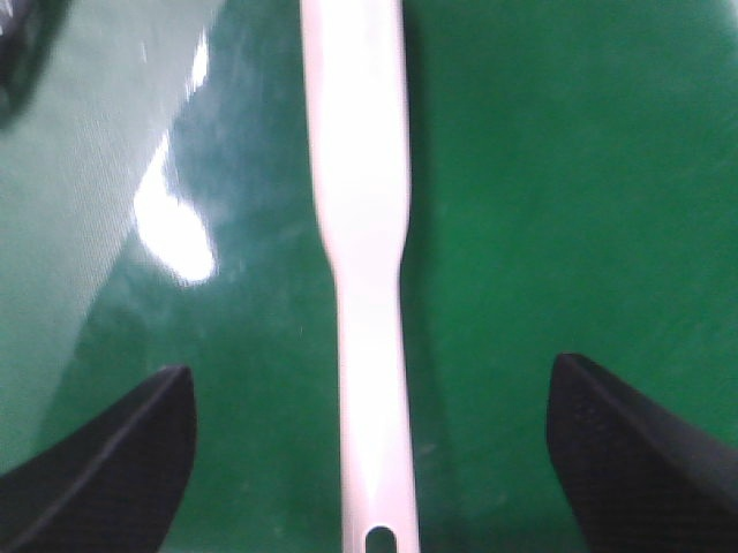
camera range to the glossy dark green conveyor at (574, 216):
28.2 cm
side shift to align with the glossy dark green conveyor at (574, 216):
10.3 cm right
